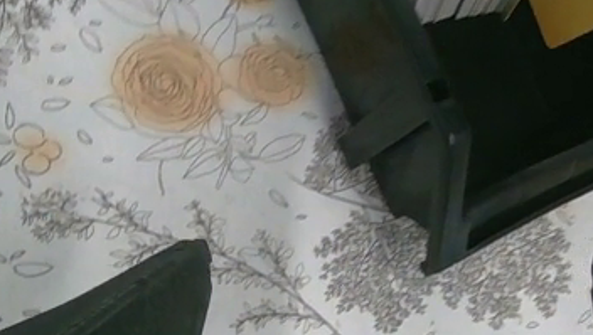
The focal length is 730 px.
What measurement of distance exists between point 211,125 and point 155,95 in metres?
0.023

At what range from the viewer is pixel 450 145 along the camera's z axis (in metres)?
0.221

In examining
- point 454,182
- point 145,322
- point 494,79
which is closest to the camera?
point 145,322

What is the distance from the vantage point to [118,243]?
0.262 m

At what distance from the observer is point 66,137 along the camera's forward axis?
0.874 ft

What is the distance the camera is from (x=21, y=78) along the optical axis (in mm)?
267

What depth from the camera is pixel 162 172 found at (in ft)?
0.896

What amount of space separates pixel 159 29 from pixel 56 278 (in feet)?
0.323

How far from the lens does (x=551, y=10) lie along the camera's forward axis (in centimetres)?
27.8

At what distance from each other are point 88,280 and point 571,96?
21.3 cm

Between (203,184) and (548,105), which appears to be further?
(548,105)

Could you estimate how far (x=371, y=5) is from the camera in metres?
0.246

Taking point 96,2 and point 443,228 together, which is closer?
point 443,228

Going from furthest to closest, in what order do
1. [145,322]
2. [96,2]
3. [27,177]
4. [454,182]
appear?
[96,2], [27,177], [454,182], [145,322]

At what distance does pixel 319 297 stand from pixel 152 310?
16.1 centimetres

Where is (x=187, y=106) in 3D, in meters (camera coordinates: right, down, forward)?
(-0.039, -0.023, 0.282)

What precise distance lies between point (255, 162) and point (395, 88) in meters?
0.064

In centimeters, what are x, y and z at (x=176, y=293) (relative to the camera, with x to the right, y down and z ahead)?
(-2.1, 2.2, 13.4)

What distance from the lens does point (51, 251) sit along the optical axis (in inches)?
10.05

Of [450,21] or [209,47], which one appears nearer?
[209,47]

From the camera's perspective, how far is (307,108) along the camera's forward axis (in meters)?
0.297

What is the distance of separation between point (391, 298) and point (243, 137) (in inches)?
3.38

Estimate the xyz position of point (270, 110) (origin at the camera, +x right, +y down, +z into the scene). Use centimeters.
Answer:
(-0.9, -2.3, 29.1)
